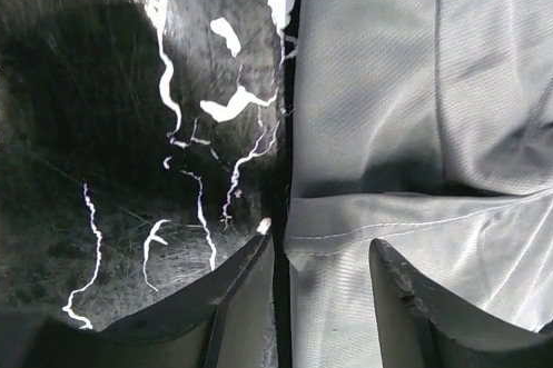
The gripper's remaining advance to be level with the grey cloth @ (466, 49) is 0.066 m.
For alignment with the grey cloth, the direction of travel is right.
